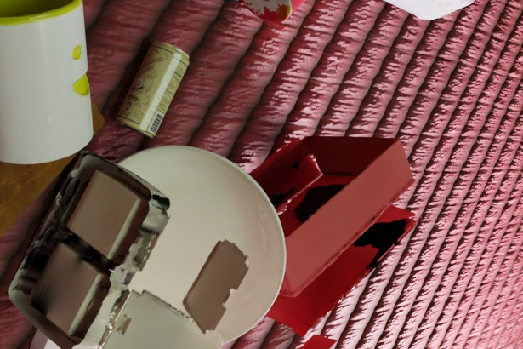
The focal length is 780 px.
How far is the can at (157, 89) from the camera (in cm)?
68.9
